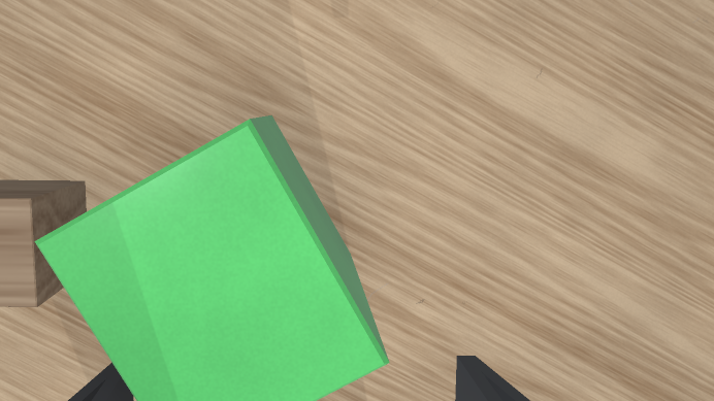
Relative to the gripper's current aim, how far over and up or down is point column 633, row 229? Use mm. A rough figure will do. 121 millimetres to the right, 23 millimetres up
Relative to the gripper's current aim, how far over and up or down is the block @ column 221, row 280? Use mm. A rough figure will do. 15 millimetres to the left, 32 millimetres up
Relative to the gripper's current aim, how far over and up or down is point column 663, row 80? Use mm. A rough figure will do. 127 millimetres to the right, 75 millimetres up
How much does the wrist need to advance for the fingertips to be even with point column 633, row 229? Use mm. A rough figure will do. About 57 millimetres
